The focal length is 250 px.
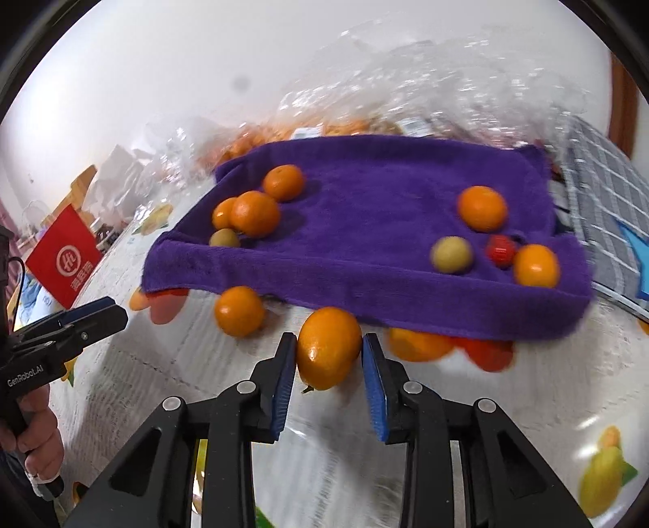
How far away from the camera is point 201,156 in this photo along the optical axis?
323mm

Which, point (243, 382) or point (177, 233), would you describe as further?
point (177, 233)

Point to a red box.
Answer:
[65,255]

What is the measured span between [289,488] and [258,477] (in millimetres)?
18

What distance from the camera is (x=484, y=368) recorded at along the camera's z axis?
0.113 metres

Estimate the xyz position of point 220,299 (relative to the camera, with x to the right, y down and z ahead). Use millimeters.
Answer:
(-67, 14, 145)

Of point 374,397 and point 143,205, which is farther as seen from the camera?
point 143,205

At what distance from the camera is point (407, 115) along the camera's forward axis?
27.2 centimetres

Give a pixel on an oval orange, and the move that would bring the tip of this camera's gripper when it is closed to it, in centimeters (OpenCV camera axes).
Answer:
[328,349], offset (-0.1, -0.5, -2.3)

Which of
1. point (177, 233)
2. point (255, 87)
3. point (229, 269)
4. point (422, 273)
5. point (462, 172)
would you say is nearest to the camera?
point (422, 273)

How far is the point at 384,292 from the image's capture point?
126mm

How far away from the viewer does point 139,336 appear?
0.168 metres

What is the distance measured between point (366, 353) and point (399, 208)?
0.465 feet

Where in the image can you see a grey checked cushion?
[600, 190]

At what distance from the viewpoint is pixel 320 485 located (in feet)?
0.294

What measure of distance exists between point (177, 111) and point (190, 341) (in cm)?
56.0

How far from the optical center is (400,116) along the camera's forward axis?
276 millimetres

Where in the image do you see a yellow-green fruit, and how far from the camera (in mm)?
(224, 238), 188 mm

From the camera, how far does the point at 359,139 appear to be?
26.0 centimetres

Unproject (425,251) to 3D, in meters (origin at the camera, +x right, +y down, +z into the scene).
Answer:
(0.069, -0.018, 0.168)

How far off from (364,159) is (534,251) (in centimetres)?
21.2

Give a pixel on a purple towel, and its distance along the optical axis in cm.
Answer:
(385, 195), 22.2 cm

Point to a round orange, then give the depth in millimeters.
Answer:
[239,310], 141 millimeters
